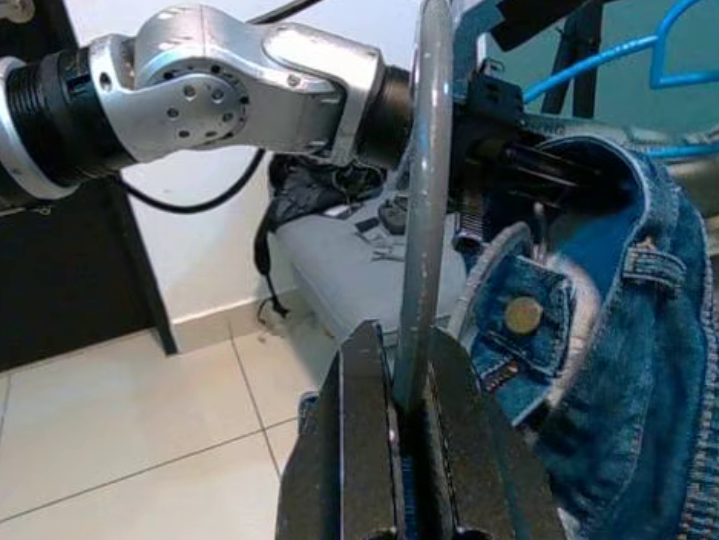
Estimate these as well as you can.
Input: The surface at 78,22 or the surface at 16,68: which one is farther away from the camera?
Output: The surface at 78,22
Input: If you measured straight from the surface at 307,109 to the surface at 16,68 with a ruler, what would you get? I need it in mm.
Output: ~129 millimeters
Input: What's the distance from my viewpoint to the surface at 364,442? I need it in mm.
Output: ~74 millimeters
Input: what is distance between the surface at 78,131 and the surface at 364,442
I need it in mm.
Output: ~236 millimeters
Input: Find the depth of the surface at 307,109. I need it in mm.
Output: ~271 millimeters
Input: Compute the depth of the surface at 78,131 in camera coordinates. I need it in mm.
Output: ~261 millimeters
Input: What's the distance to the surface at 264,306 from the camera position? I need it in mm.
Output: ~1401 millimeters
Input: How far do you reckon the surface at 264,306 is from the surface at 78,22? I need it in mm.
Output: ~673 millimeters
